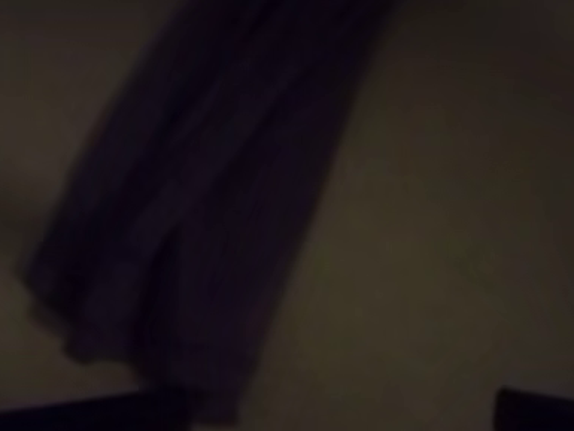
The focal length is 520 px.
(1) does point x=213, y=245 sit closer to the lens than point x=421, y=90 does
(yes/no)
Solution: yes
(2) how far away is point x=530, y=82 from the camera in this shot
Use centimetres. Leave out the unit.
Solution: 28.1
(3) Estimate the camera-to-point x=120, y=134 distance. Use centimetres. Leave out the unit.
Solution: 28.0
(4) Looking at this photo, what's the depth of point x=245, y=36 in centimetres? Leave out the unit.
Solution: 28.7
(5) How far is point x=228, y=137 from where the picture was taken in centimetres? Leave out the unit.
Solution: 26.2
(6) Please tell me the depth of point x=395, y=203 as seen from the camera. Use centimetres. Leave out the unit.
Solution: 26.4
